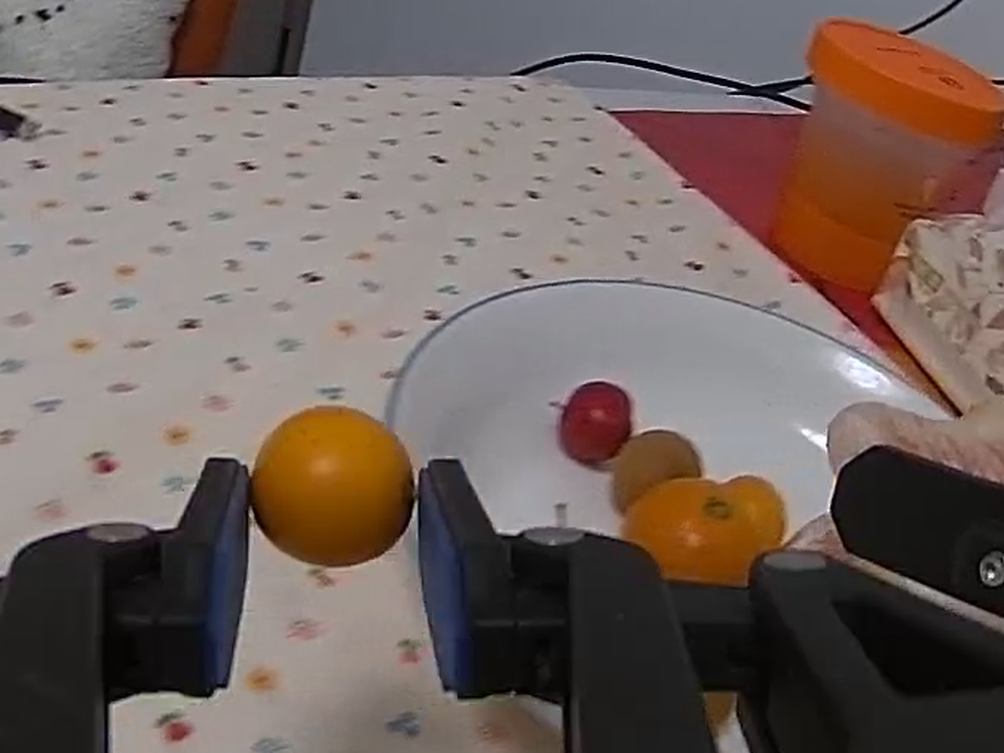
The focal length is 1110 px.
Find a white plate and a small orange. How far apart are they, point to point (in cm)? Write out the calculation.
White plate: at (649, 318), depth: about 35.5 cm
Small orange: at (333, 484), depth: about 15.1 cm
Difference in the image plane: about 10.2 cm
Depth difference = 35.5 - 15.1 = 20.4 cm
Distance = sqrt(difference in the image plane^2 + depth difference^2) = sqrt(10.2^2 + 20.4^2) = 22.8 cm
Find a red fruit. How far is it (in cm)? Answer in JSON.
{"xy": [597, 418], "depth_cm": 31.5}
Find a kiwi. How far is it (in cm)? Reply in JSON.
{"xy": [657, 467], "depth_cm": 29.5}
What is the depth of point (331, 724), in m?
0.23
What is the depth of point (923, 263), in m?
0.43
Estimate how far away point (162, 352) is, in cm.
34.1
